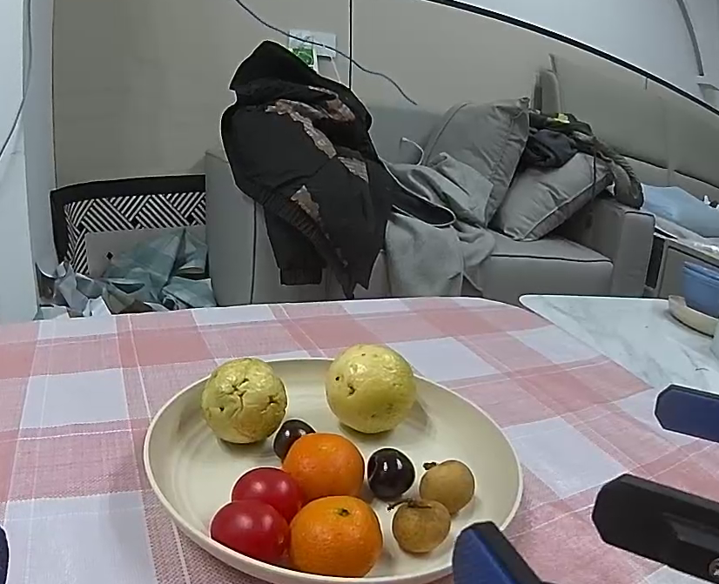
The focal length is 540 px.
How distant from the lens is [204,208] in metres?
2.046

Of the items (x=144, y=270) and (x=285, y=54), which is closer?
(x=285, y=54)

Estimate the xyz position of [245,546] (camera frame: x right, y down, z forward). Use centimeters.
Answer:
(-4.7, 11.0, 21.0)

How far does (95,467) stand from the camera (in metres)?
0.276

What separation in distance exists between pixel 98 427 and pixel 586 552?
31.7cm

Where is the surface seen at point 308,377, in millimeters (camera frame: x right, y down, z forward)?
(-37, 62, 386)

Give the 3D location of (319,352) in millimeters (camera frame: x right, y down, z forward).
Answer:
(-34, 52, 464)

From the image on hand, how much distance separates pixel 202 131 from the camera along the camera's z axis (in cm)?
203.0

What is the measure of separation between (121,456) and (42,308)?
1192 millimetres

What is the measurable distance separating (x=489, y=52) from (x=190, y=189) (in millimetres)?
1691

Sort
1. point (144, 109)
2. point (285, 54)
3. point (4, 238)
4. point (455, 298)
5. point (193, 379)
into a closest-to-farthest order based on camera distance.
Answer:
point (193, 379)
point (455, 298)
point (4, 238)
point (285, 54)
point (144, 109)

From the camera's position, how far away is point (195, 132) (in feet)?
6.628

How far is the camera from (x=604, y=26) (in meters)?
2.779

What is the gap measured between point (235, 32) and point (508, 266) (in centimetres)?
139.7

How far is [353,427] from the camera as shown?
335mm

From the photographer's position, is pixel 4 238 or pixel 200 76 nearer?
pixel 4 238

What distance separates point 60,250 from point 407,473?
1.841m

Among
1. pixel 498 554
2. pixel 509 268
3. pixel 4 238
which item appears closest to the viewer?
pixel 498 554

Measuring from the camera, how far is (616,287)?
1838 millimetres

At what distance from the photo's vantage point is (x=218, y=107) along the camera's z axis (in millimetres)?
2037

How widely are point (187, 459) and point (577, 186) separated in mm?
1872

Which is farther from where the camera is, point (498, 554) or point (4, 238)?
point (4, 238)

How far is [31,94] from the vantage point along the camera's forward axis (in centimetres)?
124.0
